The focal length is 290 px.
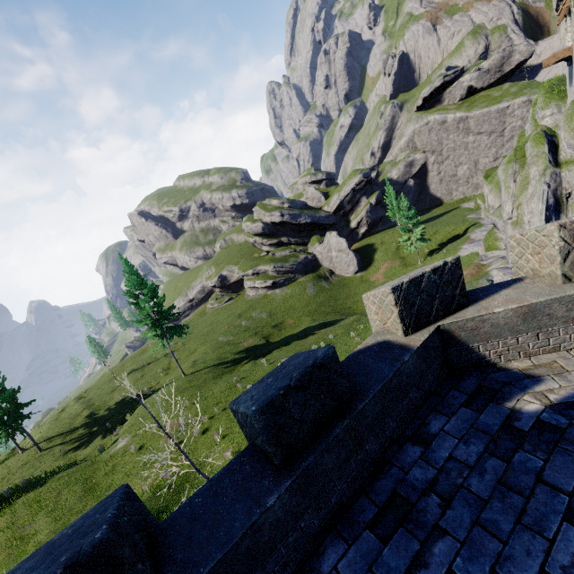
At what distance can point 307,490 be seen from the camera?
3383 mm

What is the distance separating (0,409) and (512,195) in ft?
168

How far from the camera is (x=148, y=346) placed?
5147cm

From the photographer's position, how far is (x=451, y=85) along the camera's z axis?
56875 mm

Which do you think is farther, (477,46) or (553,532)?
(477,46)

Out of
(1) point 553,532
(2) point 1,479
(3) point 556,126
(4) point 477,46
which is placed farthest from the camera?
(4) point 477,46

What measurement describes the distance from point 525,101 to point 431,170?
722 inches

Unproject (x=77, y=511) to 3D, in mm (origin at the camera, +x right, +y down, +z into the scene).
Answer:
(-13989, 15008, 19172)

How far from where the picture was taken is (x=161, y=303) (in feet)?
103

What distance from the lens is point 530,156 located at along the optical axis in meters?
22.4

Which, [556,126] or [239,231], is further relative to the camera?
[239,231]

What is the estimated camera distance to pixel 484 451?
3.81 metres

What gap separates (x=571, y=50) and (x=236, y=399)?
3552cm

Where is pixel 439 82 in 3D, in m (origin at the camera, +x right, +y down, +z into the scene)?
(29.64, -39.55, 55.62)

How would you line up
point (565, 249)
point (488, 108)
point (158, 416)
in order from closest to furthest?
point (565, 249) → point (158, 416) → point (488, 108)

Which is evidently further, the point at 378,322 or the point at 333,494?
the point at 378,322

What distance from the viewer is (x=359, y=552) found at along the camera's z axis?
3311 millimetres

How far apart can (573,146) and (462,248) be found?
53.9ft

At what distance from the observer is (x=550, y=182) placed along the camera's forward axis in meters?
20.5

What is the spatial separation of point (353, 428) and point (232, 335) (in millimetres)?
40217

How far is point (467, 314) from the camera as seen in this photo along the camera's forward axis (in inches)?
190

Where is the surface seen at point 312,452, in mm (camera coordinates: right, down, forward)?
(311, 2015, 3494)

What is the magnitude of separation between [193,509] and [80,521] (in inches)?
46.6
